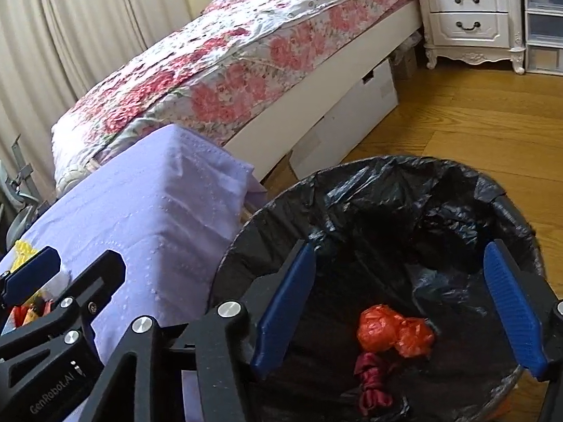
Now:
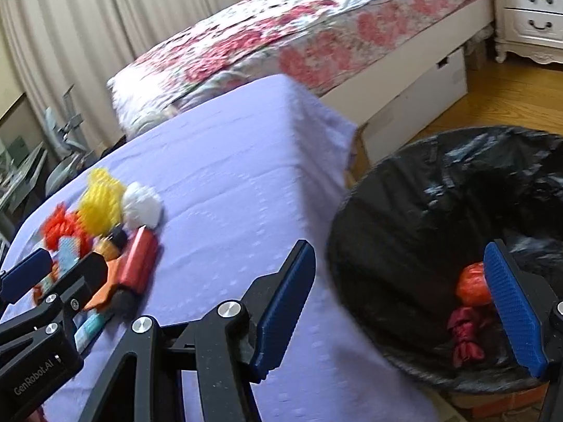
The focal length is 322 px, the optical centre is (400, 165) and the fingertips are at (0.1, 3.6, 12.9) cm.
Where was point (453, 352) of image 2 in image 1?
[359, 399]
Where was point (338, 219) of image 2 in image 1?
[217, 277]
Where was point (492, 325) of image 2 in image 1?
[400, 369]
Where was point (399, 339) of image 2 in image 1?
[291, 394]
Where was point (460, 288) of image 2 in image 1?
[359, 335]
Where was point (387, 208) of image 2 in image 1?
[268, 259]
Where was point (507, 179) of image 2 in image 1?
[395, 214]
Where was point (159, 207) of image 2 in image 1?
[67, 278]
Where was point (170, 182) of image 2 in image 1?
[76, 250]
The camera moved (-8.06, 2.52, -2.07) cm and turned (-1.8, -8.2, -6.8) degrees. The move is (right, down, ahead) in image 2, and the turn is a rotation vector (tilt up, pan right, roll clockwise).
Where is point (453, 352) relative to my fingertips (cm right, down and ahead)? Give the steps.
Match in image 1: (359, 399)
Lens distortion: too large to triangulate
Depth ≈ 27.2 cm
Right of the camera ≈ 5.2 cm
Down from the camera ≈ 18.2 cm
From the fingertips = (right, down, depth) - fingertips = (5.2, 18.2, 27.2) - (0.1, 3.6, 12.9) = (5.1, 14.6, 14.3) cm
If I closed now, would that point be between the fingertips? no
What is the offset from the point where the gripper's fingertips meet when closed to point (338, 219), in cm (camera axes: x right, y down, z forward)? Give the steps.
Match in image 1: (217, 277)
Lens distortion: too large to triangulate
Depth ≈ 28.1 cm
Right of the camera = (x - centre x) · depth / focal length = (338 - 400) · 28.1 / 322 = -5.4 cm
Down from the camera = (y - centre y) · depth / focal length = (219 - 165) · 28.1 / 322 = 4.7 cm
From the fingertips = (right, down, depth) - fingertips = (-5.4, 4.7, 28.1) - (0.1, 3.6, 12.9) = (-5.5, 1.1, 15.2) cm
If I closed now, would that point be between the fingertips? no
